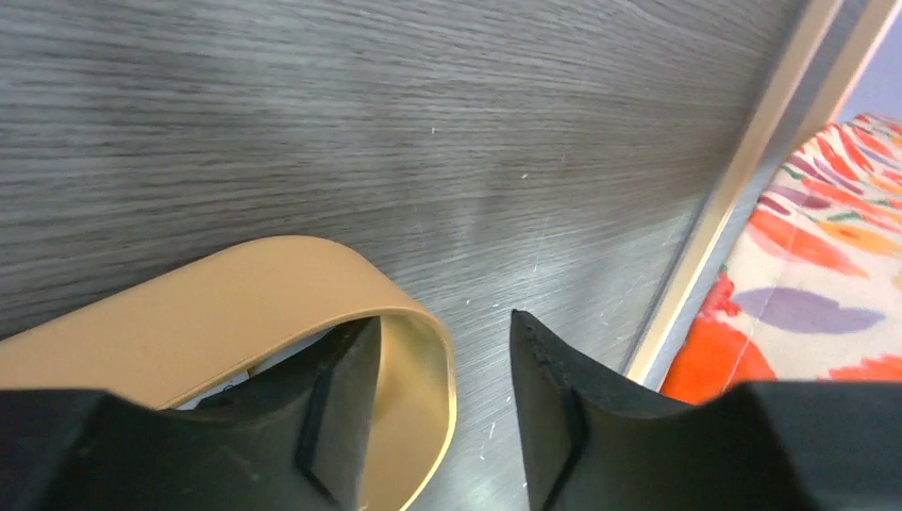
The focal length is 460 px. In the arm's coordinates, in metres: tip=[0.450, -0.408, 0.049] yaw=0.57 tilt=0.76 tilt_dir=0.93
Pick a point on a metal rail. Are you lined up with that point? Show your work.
Metal rail: at (722, 192)
Going straight down, the gripper lands at: (405, 283)
Error right in the picture ≈ 0.274 m
Error up in the picture ≈ -0.054 m (as if seen from straight overhead; perspective puts the point's pixel above the landing spot)
Picture right, in the arm's axes = (cos(yaw), sin(yaw)) = (cos(0.57), sin(0.57)) = (0.842, 0.540)
Picture up, in the arm's axes = (-sin(yaw), cos(yaw)) = (-0.540, 0.842)
Move = error right × picture right + error up × picture up = 0.274 × (0.842, 0.540) + (-0.054) × (-0.540, 0.842) = (0.260, 0.102) m
Goal = tip + move = (0.450, -0.408) + (0.260, 0.102) = (0.710, -0.306) m
Distance to move = √(0.260² + 0.102²) = 0.279 m
Lined up (within 0.02 m)? 0.279 ≥ 0.02, so no
